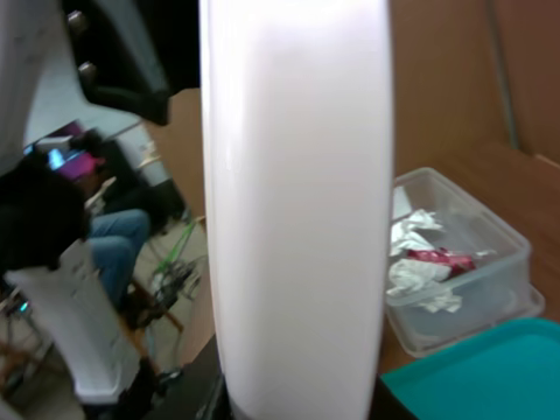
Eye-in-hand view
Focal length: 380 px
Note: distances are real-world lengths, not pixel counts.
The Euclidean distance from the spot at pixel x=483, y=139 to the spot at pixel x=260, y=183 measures 40.1 inches.
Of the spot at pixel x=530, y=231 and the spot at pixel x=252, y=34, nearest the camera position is the spot at pixel x=252, y=34.
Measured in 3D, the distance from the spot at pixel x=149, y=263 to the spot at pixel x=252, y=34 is 139.5 inches.
